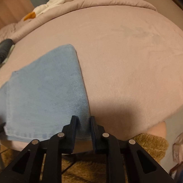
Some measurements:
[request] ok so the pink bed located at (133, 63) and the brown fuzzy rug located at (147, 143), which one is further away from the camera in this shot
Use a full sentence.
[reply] Of the pink bed located at (133, 63) and the brown fuzzy rug located at (147, 143), the more remote from the camera is the pink bed.
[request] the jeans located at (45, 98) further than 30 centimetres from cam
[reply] no
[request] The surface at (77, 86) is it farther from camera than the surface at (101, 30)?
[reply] no
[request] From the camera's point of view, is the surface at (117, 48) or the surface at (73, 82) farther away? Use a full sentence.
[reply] As for the surface at (73, 82) and the surface at (117, 48), the farther away is the surface at (117, 48).
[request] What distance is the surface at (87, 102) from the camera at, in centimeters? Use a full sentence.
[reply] Seen from the camera, the surface at (87, 102) lies at a depth of 12.5 centimetres.
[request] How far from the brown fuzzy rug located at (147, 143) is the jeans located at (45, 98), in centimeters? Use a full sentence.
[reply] Measured point to point, the jeans located at (45, 98) and the brown fuzzy rug located at (147, 143) are 18.8 centimetres apart.
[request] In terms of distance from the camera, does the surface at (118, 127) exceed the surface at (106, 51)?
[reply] no
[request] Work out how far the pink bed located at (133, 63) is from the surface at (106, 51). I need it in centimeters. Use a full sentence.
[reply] The actual distance between the pink bed located at (133, 63) and the surface at (106, 51) is close to 6.0 centimetres.
